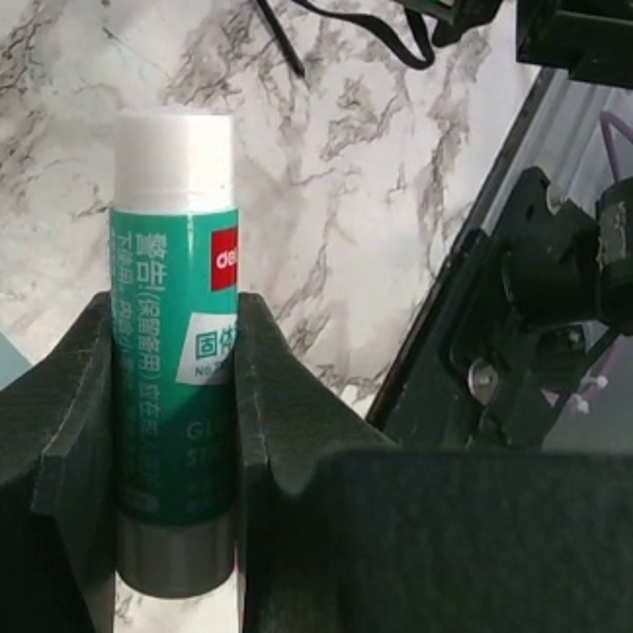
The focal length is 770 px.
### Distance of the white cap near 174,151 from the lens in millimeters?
approx. 105 mm

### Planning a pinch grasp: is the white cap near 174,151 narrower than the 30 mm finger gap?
yes

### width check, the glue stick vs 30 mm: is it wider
no

